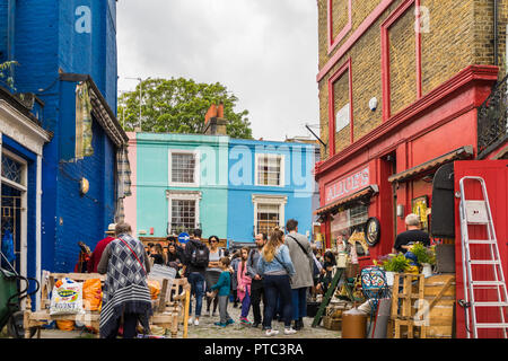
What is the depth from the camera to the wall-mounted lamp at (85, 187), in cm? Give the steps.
Opposite edges: (84, 177), (84, 195)
Physical size parallel to the image plane ≈ 38.8 cm
Size in pixels = 195 − 177 = 18 px
Focal length ≈ 660 px
Depth = focal length × physical size / size in pixels = 660 × 38.8 / 18 = 1422.7 cm
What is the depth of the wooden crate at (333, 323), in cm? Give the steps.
Opposite edges: (322, 323), (341, 323)
Physical size parallel to the image plane ≈ 32.6 cm
Size in pixels = 341 − 322 = 19 px
Depth = focal length × physical size / size in pixels = 660 × 32.6 / 19 = 1132.4 cm
